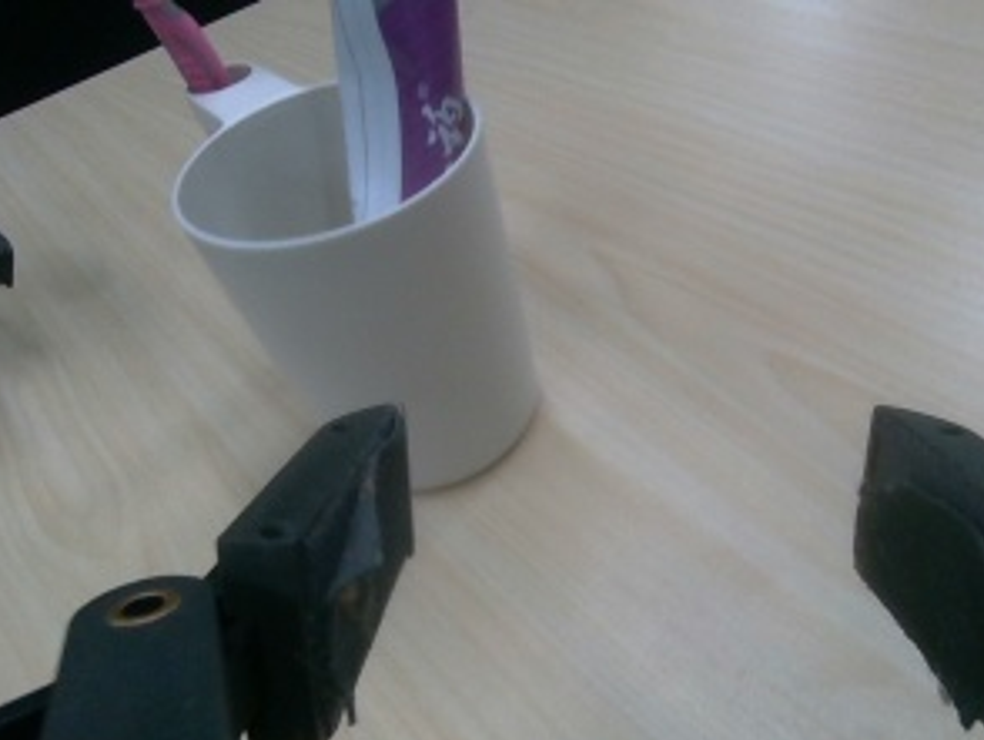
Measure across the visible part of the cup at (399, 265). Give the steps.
Physical span ≈ 6.3 cm
Edges: (237, 300), (502, 244)
Apparent span = sqrt((502 - 237)^2 + (300 - 244)^2) = 271 px
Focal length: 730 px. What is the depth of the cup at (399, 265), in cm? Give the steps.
Depth = focal length * physical span / apparent span = 730 * 6.3 / 271 = 17.0 cm
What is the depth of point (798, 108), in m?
0.337
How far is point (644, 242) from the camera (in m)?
0.288
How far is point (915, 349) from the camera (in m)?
0.231
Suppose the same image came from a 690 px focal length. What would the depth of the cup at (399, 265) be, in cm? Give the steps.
Depth = focal length * physical span / apparent span = 690 * 6.3 / 271 = 16.0 cm
